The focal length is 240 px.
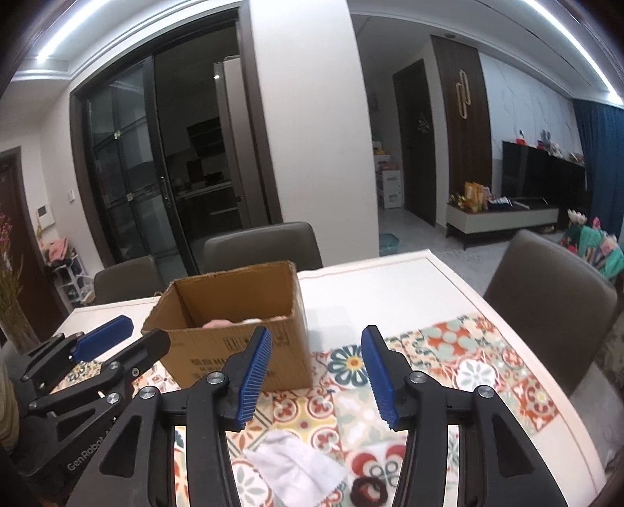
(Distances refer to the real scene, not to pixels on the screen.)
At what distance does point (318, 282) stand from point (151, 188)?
148.3cm

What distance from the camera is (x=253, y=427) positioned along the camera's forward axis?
11.25 inches

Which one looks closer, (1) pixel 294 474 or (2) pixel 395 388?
(2) pixel 395 388

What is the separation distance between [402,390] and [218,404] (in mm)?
64

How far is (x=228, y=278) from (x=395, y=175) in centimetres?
346.9

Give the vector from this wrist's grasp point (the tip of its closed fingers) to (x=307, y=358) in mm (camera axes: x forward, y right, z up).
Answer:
(192, -13, -90)

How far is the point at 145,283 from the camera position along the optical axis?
2.252 ft

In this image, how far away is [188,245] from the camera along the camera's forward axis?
1.565m

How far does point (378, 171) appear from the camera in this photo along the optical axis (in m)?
3.417

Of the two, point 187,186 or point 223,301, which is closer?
point 223,301

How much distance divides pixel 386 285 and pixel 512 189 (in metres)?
2.842

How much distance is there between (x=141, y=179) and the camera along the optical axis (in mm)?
1282

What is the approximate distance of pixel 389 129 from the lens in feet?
10.435

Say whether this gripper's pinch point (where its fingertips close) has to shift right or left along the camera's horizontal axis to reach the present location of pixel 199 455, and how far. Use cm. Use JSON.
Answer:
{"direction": "left", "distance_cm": 3.2}

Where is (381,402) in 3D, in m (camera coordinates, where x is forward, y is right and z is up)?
(0.080, 0.025, -0.052)

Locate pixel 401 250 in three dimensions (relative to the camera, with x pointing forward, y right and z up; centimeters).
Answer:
(227.3, 85.2, 18.0)

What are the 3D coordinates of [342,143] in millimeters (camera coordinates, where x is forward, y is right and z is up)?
(1245, 154, 718)

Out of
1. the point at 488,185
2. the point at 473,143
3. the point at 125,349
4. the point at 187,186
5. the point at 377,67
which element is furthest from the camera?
the point at 187,186

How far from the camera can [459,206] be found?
2.048m

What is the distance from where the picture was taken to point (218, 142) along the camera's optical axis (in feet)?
9.664

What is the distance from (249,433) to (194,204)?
350.6cm

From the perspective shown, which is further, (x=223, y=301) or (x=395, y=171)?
(x=395, y=171)

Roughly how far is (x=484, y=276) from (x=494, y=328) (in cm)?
169.6

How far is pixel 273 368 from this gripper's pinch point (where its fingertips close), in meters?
0.213

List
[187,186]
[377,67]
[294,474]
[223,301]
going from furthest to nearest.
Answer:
[187,186] → [377,67] → [223,301] → [294,474]

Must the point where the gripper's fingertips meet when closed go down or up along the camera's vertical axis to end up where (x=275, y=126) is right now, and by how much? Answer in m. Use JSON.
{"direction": "up", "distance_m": 0.834}

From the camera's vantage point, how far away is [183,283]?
39.5 cm
